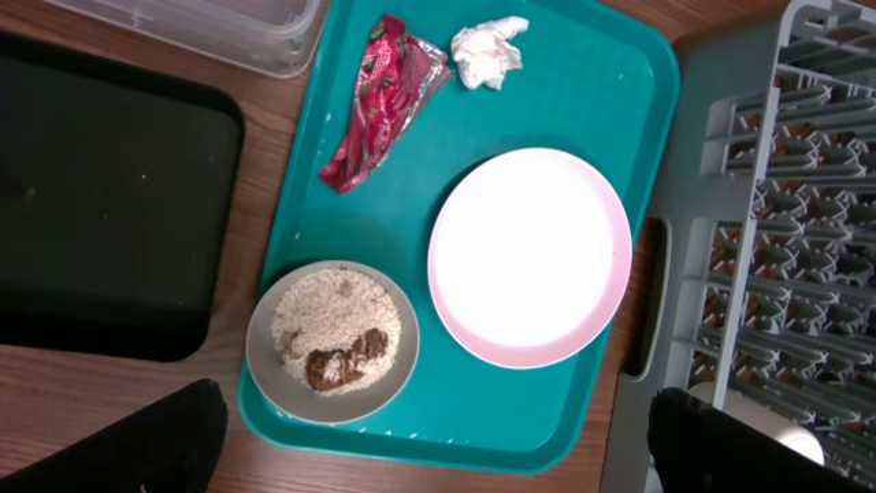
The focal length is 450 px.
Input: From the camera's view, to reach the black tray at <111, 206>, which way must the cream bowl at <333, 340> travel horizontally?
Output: left
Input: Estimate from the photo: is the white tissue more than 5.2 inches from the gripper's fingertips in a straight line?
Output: Yes.
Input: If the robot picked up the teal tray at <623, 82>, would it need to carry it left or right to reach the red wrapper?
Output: left
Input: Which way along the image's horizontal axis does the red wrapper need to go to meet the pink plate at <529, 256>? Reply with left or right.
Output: right
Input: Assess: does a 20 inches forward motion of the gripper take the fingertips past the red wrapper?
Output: Yes.
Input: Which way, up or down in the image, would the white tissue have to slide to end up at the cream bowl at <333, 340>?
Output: down
